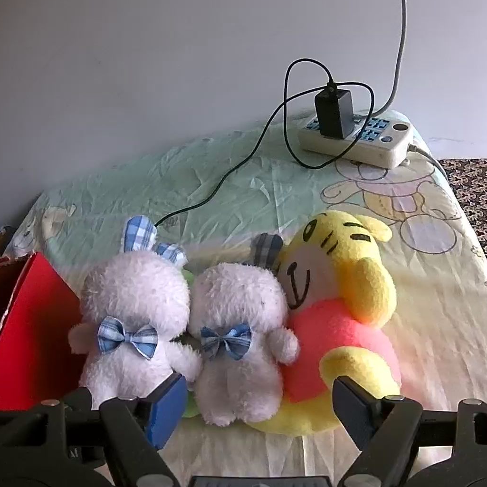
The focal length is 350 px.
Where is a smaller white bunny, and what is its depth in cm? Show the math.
Pixel: (238, 346)
Edges: (236, 263), (251, 422)
Span in pixels = √((251 − 236)² + (422 − 263)²) = 160 px
Actual span ≈ 10.8 cm
Distance = focal length × actual span / span in pixels = 350 × 10.8 / 160 = 23.6 cm
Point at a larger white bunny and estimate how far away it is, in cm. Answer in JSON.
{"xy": [132, 318], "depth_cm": 21.1}
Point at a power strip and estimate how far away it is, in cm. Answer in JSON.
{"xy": [365, 139], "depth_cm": 43.8}
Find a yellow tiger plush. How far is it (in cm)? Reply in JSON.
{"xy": [347, 309], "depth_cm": 23.2}
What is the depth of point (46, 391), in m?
0.269
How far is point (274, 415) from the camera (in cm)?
23.1
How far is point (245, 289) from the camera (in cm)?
23.6
